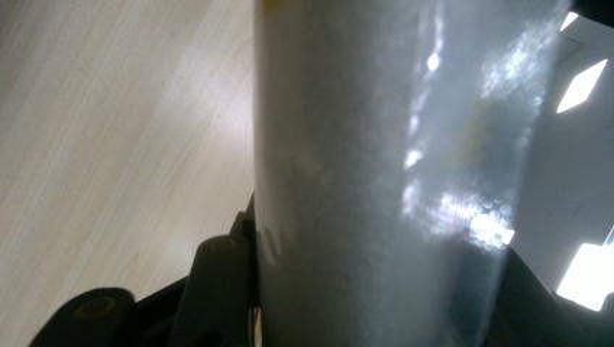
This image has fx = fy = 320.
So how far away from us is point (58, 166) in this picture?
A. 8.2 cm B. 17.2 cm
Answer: B. 17.2 cm
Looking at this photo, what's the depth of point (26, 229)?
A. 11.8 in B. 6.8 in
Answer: B. 6.8 in
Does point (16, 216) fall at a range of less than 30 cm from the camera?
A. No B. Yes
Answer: B. Yes
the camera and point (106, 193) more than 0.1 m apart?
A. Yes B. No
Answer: A. Yes
